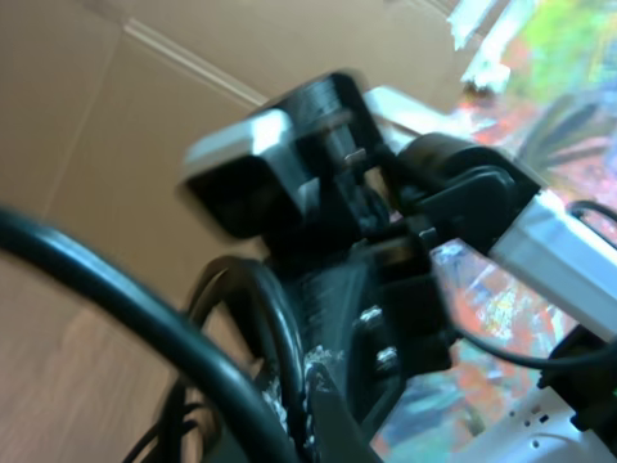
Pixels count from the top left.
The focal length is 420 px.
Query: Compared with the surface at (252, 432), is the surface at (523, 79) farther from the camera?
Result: yep
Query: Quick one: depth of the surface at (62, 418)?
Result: 49.5 centimeters
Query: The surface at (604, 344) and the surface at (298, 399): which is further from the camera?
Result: the surface at (604, 344)
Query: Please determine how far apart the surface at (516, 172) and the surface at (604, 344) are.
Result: 19.0 centimeters
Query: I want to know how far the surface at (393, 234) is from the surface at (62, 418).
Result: 50.6 centimeters
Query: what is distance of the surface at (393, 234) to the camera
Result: 19.0 centimeters
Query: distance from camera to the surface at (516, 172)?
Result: 25.8 centimeters
